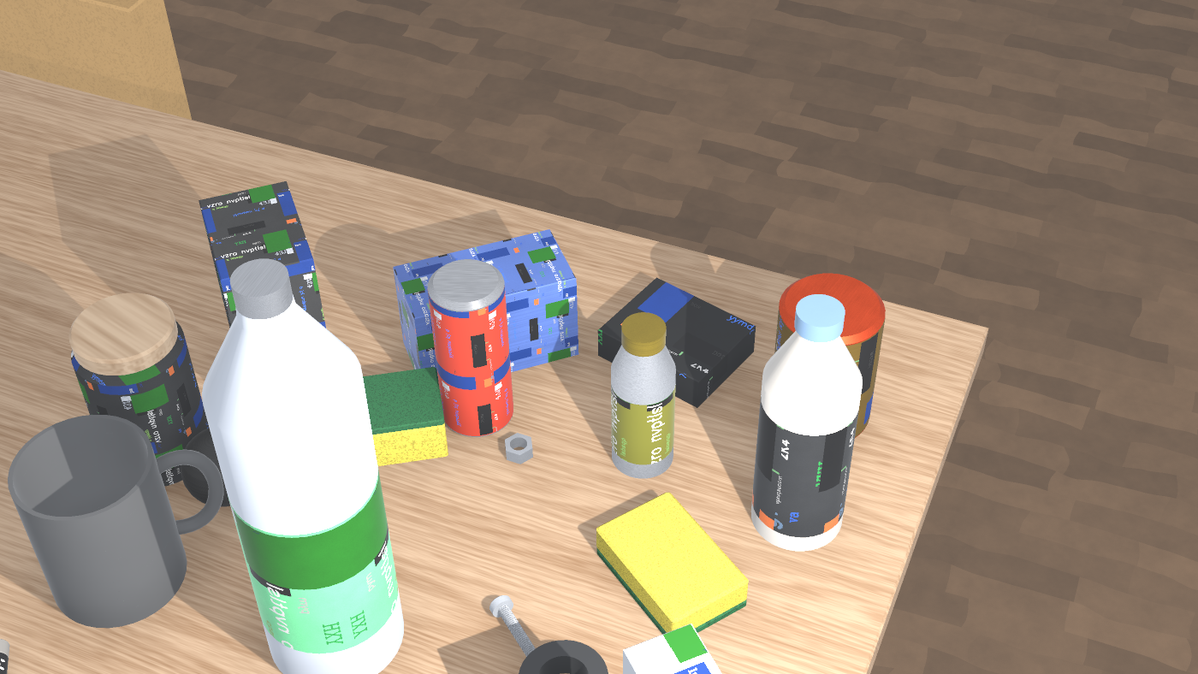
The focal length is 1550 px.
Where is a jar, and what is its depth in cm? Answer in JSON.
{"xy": [139, 370], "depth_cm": 103.0}
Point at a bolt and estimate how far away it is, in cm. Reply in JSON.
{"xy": [510, 620], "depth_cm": 100.8}
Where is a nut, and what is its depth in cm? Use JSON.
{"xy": [518, 442], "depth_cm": 113.1}
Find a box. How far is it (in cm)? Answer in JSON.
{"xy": [690, 338], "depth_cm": 117.3}
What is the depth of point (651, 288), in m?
1.215
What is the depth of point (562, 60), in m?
3.105
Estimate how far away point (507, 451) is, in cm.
111.7
